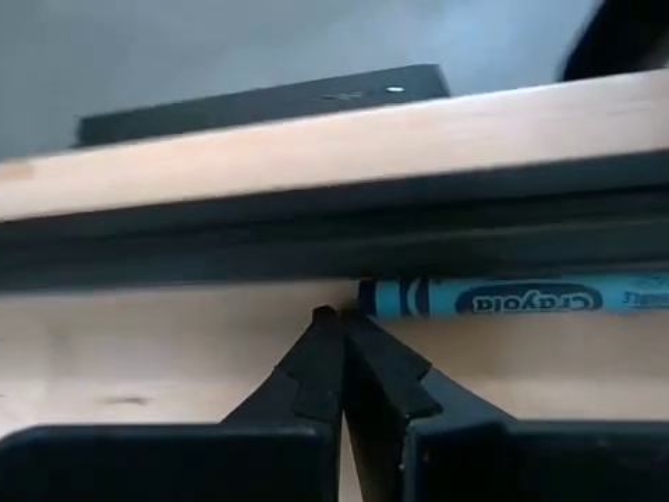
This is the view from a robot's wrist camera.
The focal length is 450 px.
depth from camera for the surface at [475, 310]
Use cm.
10.5 centimetres
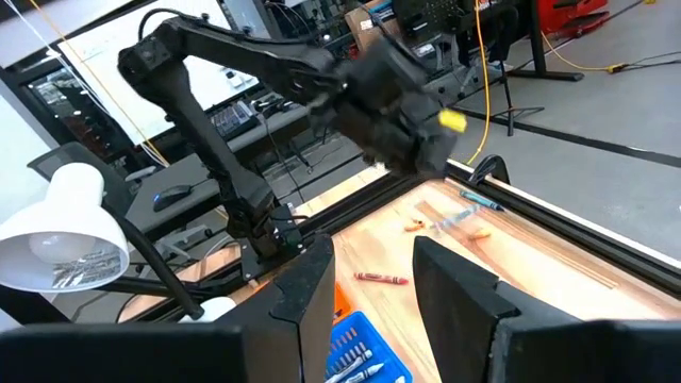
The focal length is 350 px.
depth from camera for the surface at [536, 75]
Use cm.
299.1 centimetres
